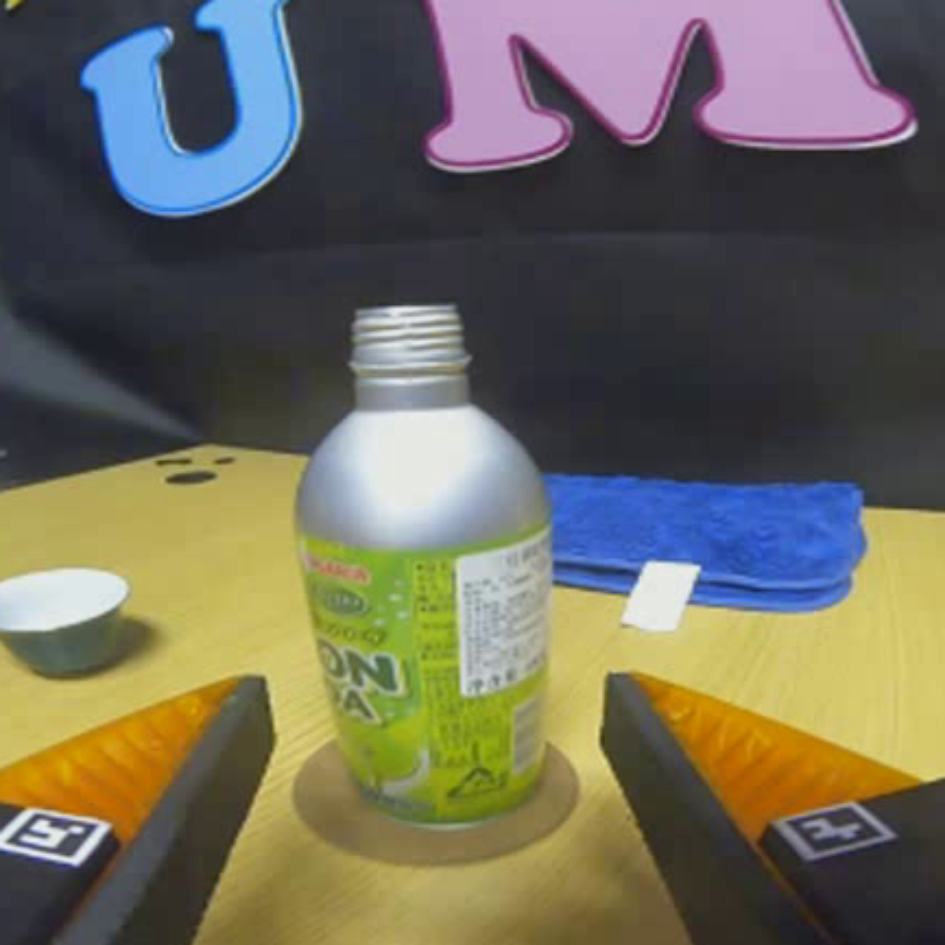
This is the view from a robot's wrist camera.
1. Ignore everything else; how wide is the bottle, in metres? Roughly is fine.
I'd say 0.06 meters.
2. closer to camera: the bottle or the coaster?
Pretty sure it's the bottle.
3. In three-dimensional space, how far apart are the blue cloth at (708, 537) and the bottle at (422, 570), in metres? Roughly is fine.
Straight line: 0.28 meters.
